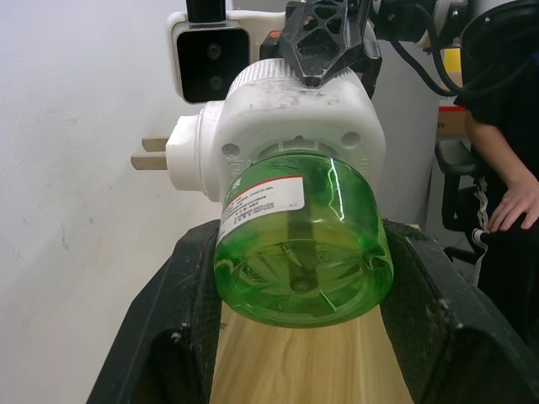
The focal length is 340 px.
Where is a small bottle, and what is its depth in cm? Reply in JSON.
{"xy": [301, 261], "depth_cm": 7.1}
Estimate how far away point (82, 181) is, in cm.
26.2
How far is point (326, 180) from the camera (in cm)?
7.6
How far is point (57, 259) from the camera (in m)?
0.24
